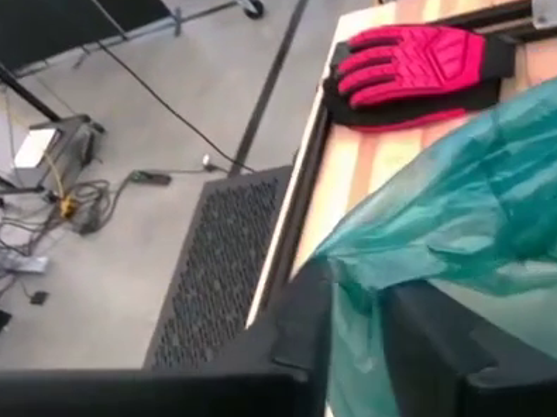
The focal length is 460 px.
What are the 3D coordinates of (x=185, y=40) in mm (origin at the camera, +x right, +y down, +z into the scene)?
(-605, -1108, 3045)

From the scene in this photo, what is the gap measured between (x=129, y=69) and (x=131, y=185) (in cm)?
113.9

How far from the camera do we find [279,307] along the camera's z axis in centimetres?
7.8

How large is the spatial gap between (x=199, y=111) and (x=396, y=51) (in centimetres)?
195.8

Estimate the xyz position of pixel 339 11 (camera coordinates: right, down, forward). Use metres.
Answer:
(0.315, -1.014, 2.316)

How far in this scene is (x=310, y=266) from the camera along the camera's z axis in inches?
3.88

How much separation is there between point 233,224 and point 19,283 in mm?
1881

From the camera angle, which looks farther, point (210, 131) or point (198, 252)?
point (210, 131)

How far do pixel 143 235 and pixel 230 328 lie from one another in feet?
4.555

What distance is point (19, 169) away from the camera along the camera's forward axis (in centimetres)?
274.8

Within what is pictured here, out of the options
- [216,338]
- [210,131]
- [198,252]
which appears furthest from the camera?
[210,131]

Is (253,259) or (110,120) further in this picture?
(110,120)

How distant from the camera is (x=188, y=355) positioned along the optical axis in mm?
821

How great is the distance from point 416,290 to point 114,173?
2.604 m

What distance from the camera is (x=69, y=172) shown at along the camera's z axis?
2695mm

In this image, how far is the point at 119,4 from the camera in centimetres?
323.2

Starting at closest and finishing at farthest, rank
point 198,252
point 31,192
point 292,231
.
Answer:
1. point 292,231
2. point 198,252
3. point 31,192

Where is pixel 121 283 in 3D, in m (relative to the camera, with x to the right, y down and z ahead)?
(-0.650, 0.316, 1.977)

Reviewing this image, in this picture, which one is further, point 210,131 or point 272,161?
point 210,131

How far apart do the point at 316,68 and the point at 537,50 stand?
5.404 ft

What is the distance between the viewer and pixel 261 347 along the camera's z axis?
0.064 metres

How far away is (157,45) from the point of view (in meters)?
3.204

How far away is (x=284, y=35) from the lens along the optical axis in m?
2.444
